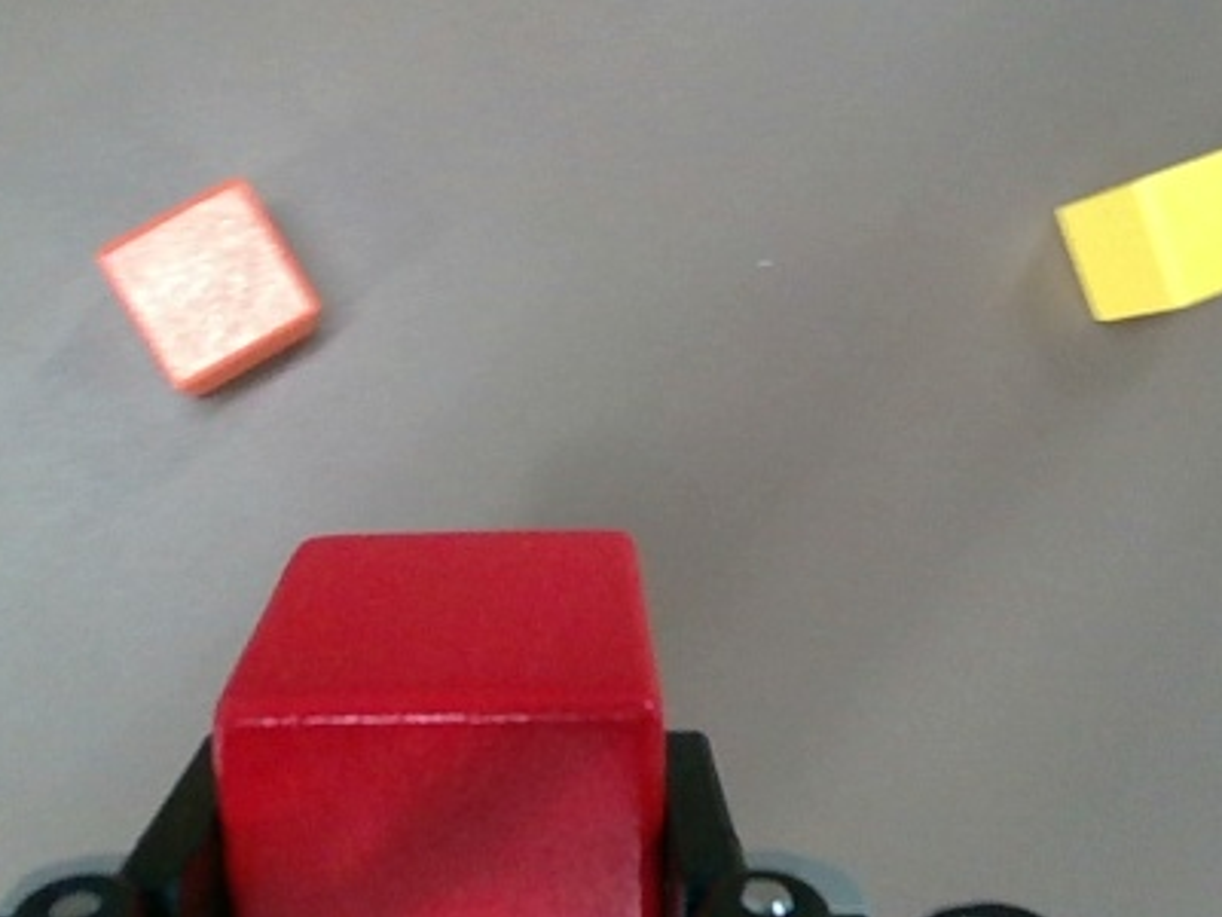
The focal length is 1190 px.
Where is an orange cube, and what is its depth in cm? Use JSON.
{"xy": [215, 288], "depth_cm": 36.6}
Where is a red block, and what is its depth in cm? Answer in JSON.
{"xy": [438, 713], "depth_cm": 12.8}
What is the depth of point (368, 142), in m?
0.428
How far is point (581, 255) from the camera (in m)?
0.440
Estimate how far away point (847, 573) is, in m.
0.448
